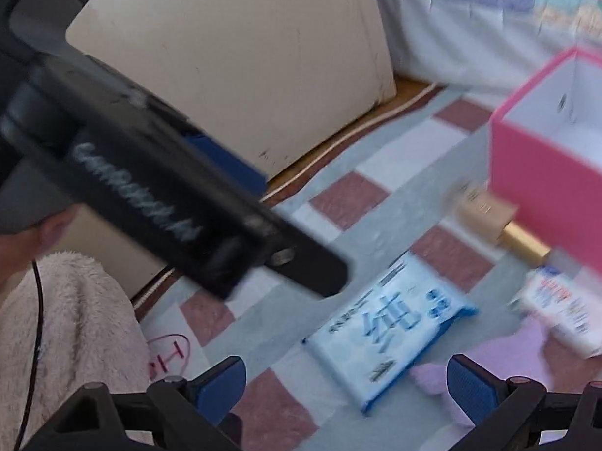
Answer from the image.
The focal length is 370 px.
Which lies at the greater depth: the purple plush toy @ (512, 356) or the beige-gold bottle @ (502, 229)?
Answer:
the beige-gold bottle
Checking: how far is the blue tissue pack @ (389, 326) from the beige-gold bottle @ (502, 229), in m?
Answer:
0.132 metres
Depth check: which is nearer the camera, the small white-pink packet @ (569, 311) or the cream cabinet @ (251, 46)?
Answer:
the small white-pink packet
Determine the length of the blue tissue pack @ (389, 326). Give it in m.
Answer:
0.113 metres
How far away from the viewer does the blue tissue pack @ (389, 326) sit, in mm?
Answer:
279 millimetres
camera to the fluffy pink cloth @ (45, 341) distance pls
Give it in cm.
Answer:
19.4 centimetres
